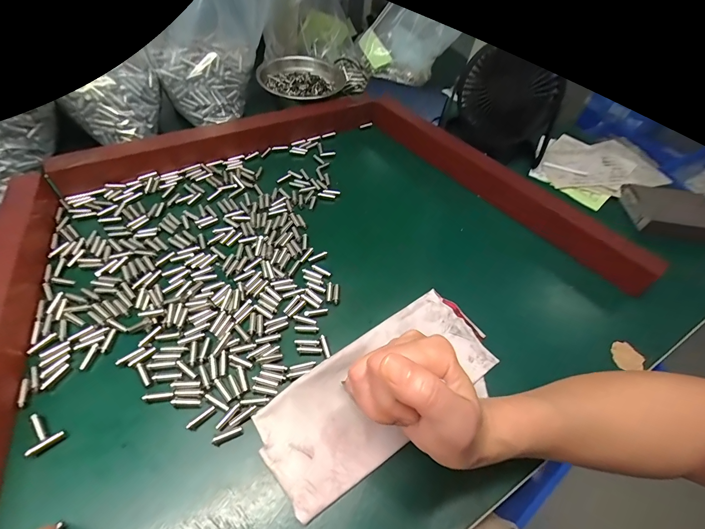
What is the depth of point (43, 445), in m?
0.225
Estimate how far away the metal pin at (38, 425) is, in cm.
23.2
